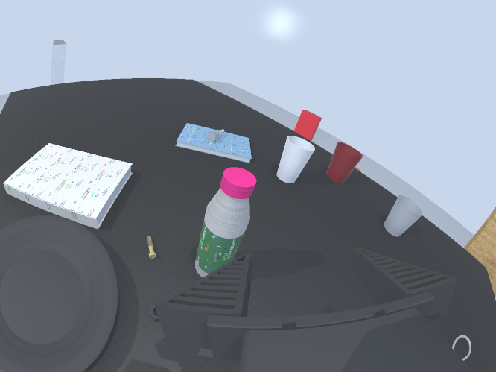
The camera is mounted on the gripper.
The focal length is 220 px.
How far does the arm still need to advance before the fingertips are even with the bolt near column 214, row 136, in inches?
roughly 16in

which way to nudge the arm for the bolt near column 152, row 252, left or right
left

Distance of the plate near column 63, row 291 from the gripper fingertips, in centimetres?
roughly 25cm

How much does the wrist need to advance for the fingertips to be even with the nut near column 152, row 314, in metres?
roughly 0.03m

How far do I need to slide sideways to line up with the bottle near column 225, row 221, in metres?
left: 0.06m

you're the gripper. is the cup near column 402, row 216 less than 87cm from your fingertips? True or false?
true

